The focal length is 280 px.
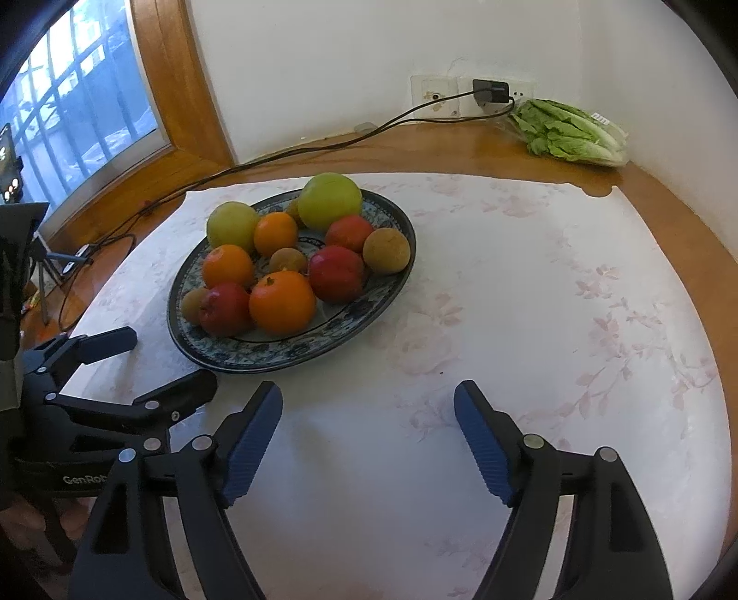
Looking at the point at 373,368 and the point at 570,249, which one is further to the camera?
the point at 570,249

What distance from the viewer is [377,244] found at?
0.145 metres

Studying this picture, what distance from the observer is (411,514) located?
9.0 cm

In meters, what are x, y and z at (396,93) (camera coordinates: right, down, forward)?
(0.044, -0.371, 0.387)

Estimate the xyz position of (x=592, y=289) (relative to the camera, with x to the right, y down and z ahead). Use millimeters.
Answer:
(143, -12, 144)

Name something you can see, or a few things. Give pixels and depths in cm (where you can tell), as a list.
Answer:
- wood-framed window (83, 106)
- wall socket (466, 107): 41.0 cm
- pale floral cloth (531, 323): 13.8 cm
- bagged lettuce (572, 132): 27.0 cm

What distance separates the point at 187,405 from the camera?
10.6 centimetres

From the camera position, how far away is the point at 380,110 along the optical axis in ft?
1.341

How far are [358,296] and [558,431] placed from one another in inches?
4.77

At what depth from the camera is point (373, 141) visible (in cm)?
37.6

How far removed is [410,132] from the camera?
0.388 meters

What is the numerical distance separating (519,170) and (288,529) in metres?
0.378

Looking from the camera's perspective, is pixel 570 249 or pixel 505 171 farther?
pixel 505 171

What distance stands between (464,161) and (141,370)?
1.249 feet

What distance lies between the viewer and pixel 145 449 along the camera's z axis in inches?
2.58

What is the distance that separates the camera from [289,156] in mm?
390

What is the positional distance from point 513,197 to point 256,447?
0.862 ft

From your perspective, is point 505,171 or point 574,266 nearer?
point 574,266
